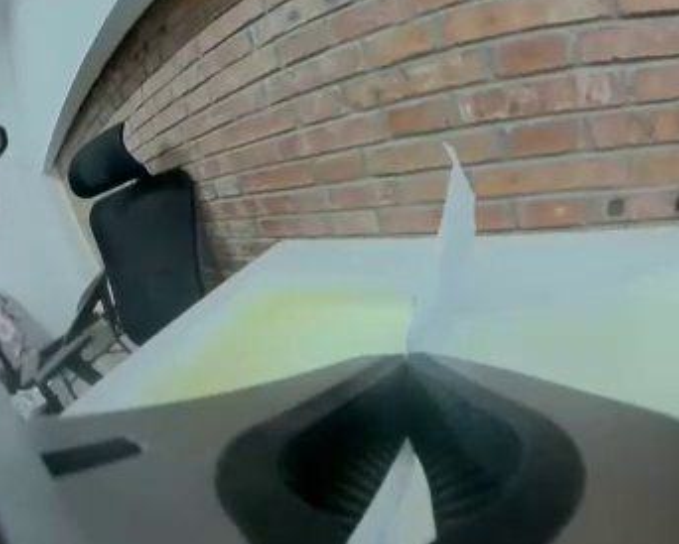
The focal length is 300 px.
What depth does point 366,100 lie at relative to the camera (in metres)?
0.440

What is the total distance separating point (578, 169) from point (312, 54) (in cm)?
48.6

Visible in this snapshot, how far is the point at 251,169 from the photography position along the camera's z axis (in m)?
0.683

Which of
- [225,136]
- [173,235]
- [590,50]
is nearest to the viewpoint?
[590,50]

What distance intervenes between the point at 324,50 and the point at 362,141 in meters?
0.177

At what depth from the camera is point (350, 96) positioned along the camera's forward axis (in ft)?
1.477

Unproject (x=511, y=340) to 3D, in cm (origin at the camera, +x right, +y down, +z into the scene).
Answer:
(17.6, 7.9, 28.4)

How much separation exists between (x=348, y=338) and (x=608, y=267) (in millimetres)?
352

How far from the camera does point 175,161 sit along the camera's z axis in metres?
0.859

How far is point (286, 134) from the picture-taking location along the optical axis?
57.0cm

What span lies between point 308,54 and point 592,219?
1.832 feet

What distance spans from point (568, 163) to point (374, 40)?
0.358 m

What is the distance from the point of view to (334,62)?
430 millimetres

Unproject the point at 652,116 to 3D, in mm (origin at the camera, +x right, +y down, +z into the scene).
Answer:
(407, -187, 220)

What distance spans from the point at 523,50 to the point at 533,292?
1.075 feet

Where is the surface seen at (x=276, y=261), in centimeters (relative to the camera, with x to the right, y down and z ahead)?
(-13.6, -2.2, 65.8)

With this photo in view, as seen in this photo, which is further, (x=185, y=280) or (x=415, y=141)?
(x=185, y=280)

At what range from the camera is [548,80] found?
0.909ft

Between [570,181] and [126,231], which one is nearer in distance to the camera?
[570,181]

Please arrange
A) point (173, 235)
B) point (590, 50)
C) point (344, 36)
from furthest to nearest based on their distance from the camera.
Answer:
1. point (173, 235)
2. point (344, 36)
3. point (590, 50)

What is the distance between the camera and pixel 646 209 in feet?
0.947

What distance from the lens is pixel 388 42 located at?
365 millimetres

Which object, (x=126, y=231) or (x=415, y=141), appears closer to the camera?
(x=415, y=141)
